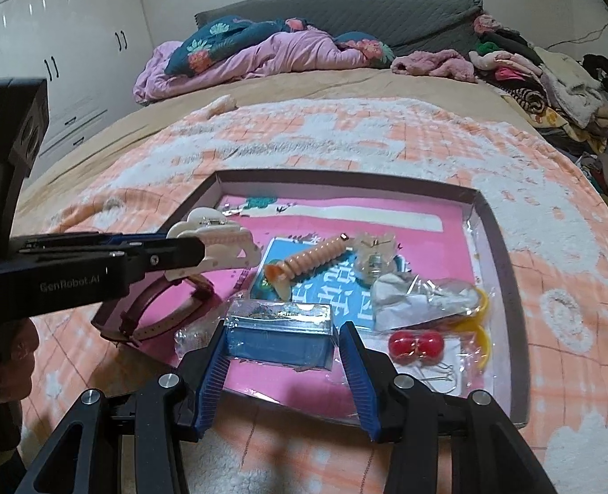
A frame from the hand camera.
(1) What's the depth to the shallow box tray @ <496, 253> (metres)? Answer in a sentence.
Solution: Along the camera's viewing axis, the shallow box tray @ <496, 253> is 0.189 m out.
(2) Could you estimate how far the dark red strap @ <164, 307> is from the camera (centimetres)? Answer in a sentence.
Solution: Relative to the camera, the dark red strap @ <164, 307> sits at a depth of 21.4 cm.
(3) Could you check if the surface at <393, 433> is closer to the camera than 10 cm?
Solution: Yes
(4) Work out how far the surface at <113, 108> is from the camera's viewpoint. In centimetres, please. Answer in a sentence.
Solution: Measured from the camera, the surface at <113, 108> is 179.5 cm away.
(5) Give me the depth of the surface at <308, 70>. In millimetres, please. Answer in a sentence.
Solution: Measured from the camera, the surface at <308, 70> is 1191 mm away.
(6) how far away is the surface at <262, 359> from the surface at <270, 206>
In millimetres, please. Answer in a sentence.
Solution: The Euclidean distance from the surface at <270, 206> to the surface at <262, 359> measures 223 mm.
